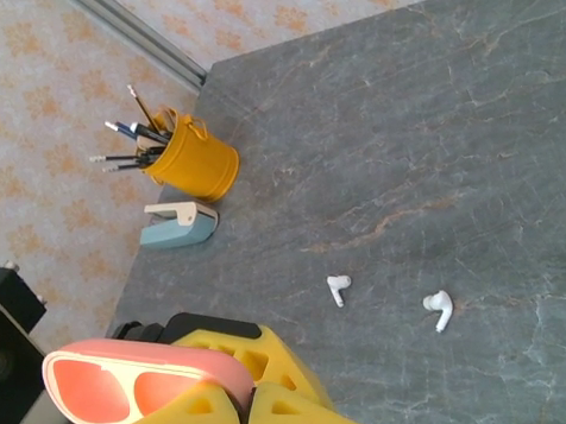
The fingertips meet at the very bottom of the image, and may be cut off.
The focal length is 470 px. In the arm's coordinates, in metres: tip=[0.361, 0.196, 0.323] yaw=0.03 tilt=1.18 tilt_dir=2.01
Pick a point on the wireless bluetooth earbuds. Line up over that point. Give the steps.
Wireless bluetooth earbuds: at (338, 280)
Where the gripper would land: (250, 408)
Offset right in the picture ≈ -0.155 m (measured parallel to the ground, though from here the point appears right of the landing spot)
Offset up in the picture ≈ 0.184 m
Picture right, in the arm's axes = (cos(yaw), sin(yaw)) = (cos(0.03), sin(0.03)) = (1.000, 0.030)
Picture up, in the arm's axes = (-sin(yaw), cos(yaw)) = (-0.030, 1.000)
Move = offset right · picture right + offset up · picture up = -0.155 · (1.000, 0.030) + 0.184 · (-0.030, 1.000) = (-0.161, 0.179) m
Target = tip + move = (0.361, 0.196) + (-0.161, 0.179) = (0.200, 0.375) m
Length of the move = √((-0.161)² + 0.179²) = 0.241 m
Lined up to begin with (within 0.02 m)? 0.241 ≥ 0.02, so no
